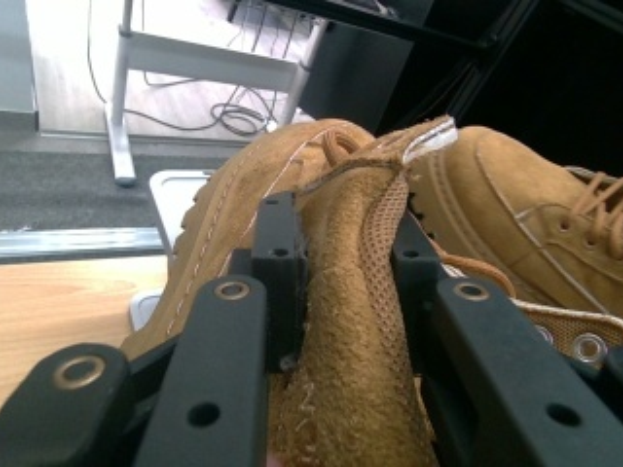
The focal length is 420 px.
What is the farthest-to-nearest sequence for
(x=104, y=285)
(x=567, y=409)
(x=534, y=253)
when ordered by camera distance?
1. (x=104, y=285)
2. (x=534, y=253)
3. (x=567, y=409)

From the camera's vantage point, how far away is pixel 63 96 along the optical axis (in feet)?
5.506

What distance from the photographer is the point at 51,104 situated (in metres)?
1.617

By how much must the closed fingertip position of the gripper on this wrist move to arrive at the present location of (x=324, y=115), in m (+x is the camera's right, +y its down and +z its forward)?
(0.060, -0.576, 1.976)

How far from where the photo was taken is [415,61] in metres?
1.584

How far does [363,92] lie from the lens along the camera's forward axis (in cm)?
185.5

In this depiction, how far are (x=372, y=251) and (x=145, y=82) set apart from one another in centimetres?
218.4

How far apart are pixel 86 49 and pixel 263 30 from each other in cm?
131.1

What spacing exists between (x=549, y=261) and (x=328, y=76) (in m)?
1.907

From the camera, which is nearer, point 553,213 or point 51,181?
point 553,213

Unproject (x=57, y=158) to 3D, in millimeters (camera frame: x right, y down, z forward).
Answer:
(-875, -258, 1426)

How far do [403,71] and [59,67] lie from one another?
4.825ft

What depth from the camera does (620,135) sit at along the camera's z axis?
3.914 ft

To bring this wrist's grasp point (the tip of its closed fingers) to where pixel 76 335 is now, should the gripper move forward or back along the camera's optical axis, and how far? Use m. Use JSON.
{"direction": "forward", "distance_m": 0.283}

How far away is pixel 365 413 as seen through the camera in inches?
2.85

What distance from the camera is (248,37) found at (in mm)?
2854

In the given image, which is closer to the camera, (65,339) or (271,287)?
(271,287)

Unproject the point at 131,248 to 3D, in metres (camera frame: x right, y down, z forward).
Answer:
(-0.551, 0.045, 1.278)

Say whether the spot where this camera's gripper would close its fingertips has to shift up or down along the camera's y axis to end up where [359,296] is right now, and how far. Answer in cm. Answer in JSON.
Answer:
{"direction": "down", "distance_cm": 1.7}

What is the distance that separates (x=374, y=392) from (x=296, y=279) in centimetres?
2.6

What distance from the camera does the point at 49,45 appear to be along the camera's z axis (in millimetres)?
1889

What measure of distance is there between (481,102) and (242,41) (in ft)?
6.382

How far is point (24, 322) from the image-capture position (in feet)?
1.252

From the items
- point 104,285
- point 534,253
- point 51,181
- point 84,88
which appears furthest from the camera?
point 84,88

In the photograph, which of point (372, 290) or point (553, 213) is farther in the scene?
point (553, 213)

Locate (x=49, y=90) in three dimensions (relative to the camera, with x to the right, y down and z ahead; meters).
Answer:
(-1.056, -0.578, 1.667)

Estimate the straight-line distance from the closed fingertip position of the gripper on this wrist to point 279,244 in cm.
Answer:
2.2
